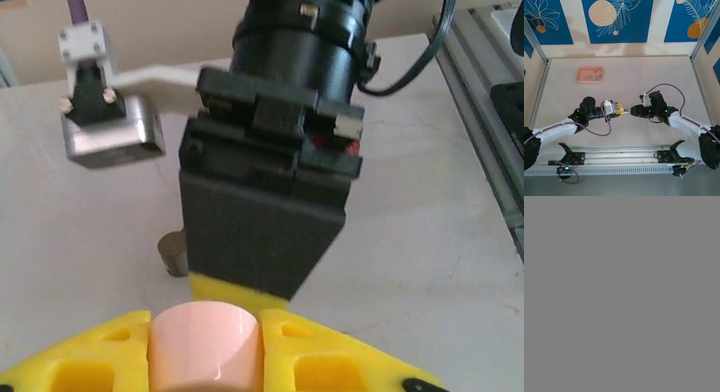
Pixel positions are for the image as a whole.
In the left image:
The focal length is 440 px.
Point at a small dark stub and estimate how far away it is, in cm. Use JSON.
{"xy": [174, 253], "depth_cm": 33.3}
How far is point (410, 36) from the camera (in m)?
0.57
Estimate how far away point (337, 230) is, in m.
0.15
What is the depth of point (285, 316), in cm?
8.8
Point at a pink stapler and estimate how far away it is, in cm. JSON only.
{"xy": [205, 357], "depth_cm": 7.0}
